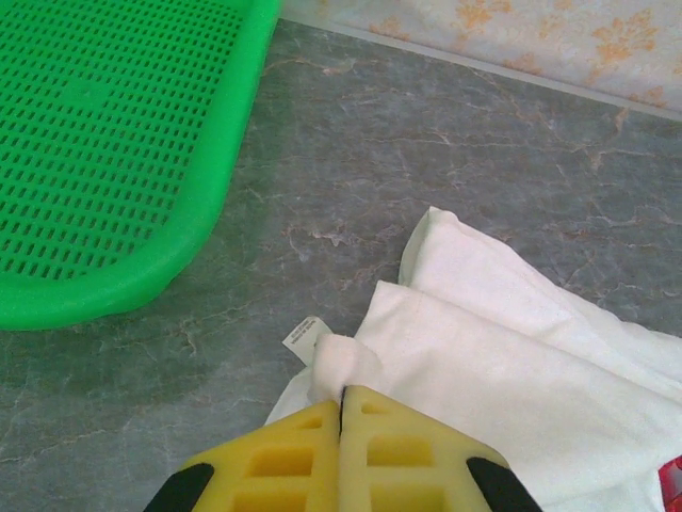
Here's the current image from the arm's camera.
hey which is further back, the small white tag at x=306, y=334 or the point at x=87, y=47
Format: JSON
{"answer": "point at x=87, y=47"}
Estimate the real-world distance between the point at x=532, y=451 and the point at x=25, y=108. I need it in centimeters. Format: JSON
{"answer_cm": 36.7}
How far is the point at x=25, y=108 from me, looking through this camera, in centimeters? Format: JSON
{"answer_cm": 28.0}
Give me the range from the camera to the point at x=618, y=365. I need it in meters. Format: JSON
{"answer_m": 0.229}
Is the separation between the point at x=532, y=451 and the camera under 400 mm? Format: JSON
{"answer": true}
